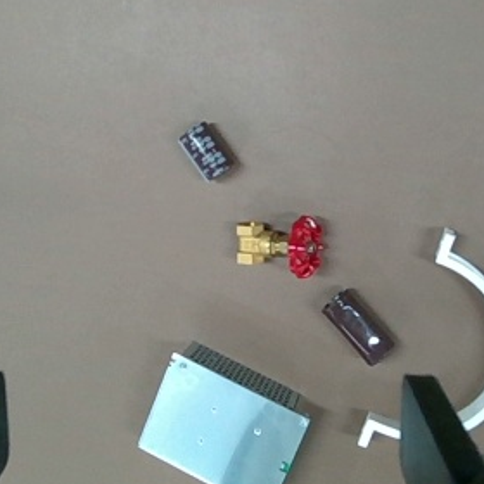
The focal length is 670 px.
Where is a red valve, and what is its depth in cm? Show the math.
Location: (306, 232)
Edges: (306, 215), (306, 277)
Size in pixels = 277 - 215 = 62 px
Actual size ≈ 5.1 cm
Depth = focal length · actual size / size in pixels = 670 · 5.1 / 62 = 55.1 cm
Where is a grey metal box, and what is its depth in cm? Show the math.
Location: (227, 426)
Edges: (159, 392), (293, 459)
Size in pixels = √((293 - 159)² + (459 - 392)²) = 150 px
Actual size ≈ 12.9 cm
Depth = focal length · actual size / size in pixels = 670 · 12.9 / 150 = 57.6 cm
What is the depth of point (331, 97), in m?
0.574
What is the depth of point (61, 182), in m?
0.636
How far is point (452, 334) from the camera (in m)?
0.565
